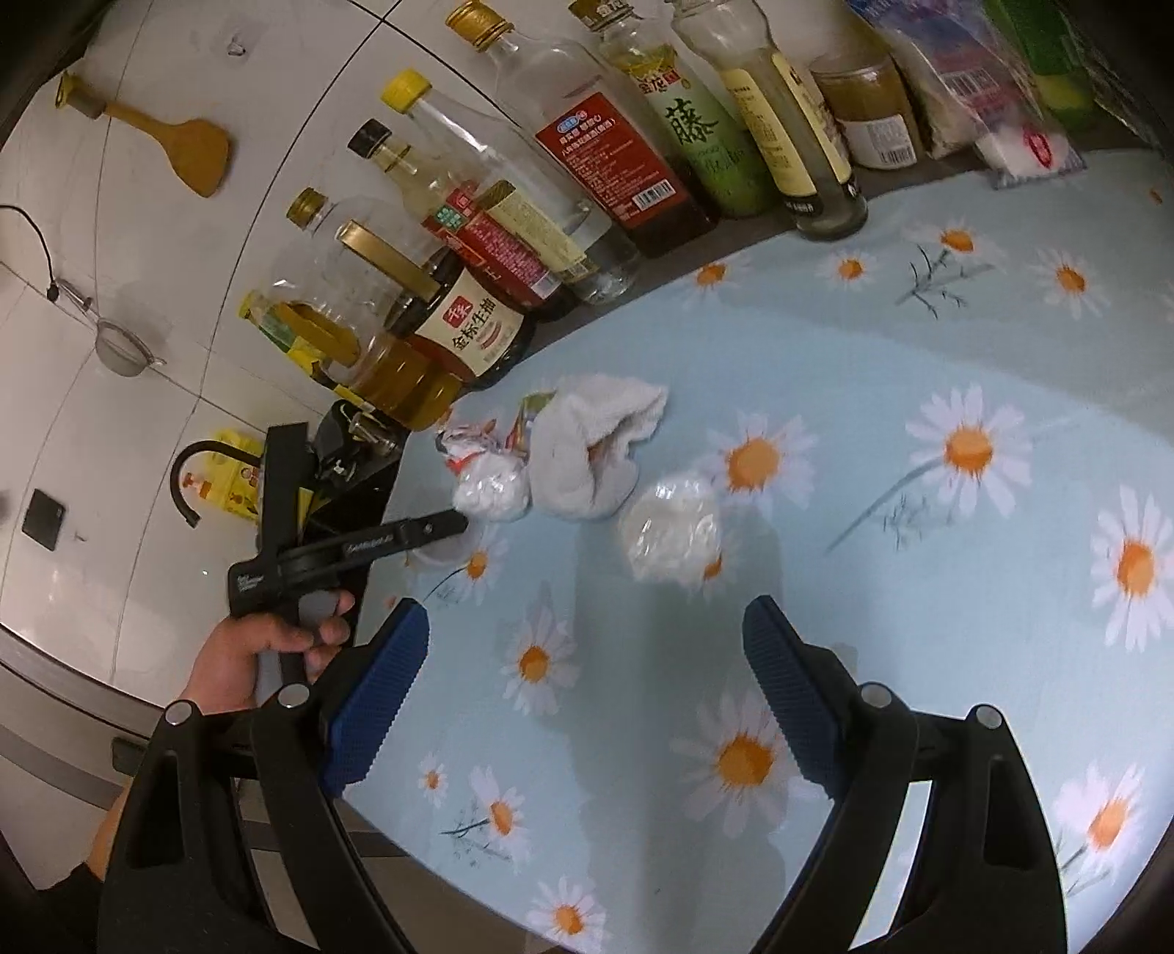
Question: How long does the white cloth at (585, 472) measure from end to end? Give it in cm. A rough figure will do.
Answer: 8 cm

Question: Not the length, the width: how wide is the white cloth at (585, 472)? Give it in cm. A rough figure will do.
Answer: 5 cm

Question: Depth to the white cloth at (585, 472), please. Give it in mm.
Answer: 230 mm

